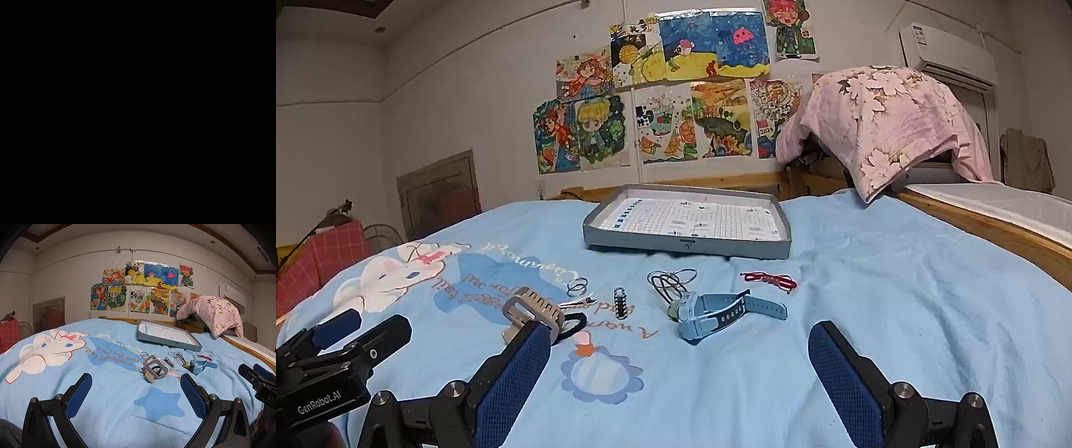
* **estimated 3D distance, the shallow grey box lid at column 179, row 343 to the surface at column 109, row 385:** 15.5 inches
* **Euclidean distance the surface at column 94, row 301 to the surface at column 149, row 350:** 49.4 inches
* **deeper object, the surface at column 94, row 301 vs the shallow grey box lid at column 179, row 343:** the surface at column 94, row 301
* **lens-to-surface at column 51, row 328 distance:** 55.6 inches
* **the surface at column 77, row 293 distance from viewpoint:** 49.8 inches
